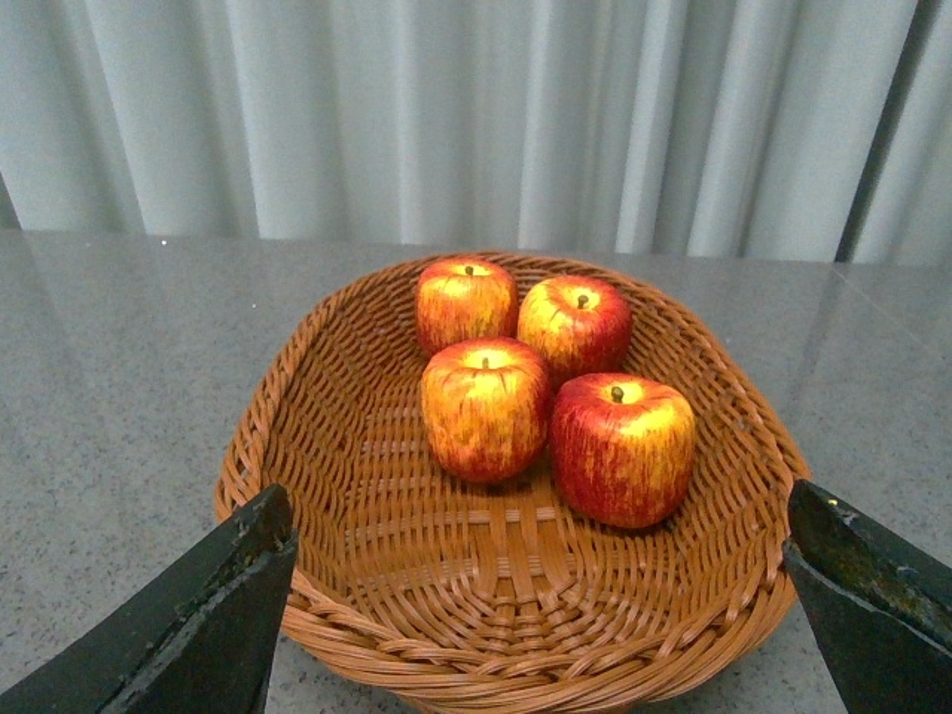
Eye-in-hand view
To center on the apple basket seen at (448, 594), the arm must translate left.
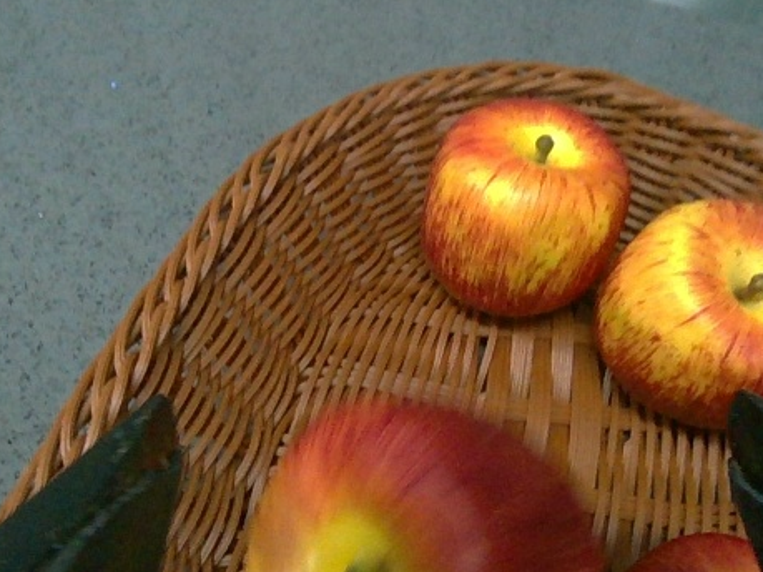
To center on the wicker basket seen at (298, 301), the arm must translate left.
